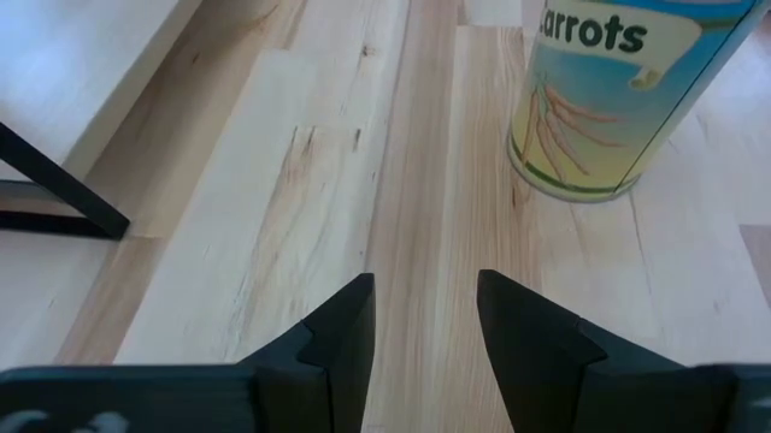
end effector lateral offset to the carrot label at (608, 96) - 6.8 cm to the right
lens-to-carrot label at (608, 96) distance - 13.8 cm
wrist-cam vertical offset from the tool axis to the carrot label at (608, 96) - 5.0 cm up
